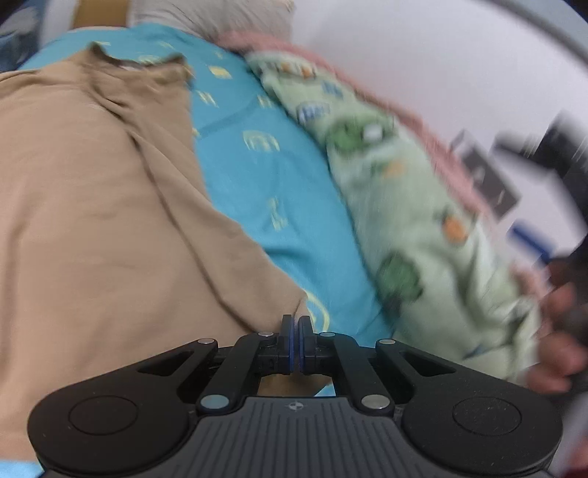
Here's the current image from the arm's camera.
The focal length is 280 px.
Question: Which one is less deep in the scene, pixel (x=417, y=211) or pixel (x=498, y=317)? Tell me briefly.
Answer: Pixel (x=498, y=317), it seems.

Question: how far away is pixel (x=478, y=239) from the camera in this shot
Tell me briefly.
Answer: About 12.8 inches from the camera.

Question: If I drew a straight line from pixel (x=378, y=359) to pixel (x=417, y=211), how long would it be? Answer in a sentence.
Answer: My estimate is 11.9 inches.

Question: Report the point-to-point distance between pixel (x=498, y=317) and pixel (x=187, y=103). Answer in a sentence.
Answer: That's roughly 21.9 inches.

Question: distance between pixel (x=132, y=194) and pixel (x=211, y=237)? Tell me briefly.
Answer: Looks like 3.6 inches.

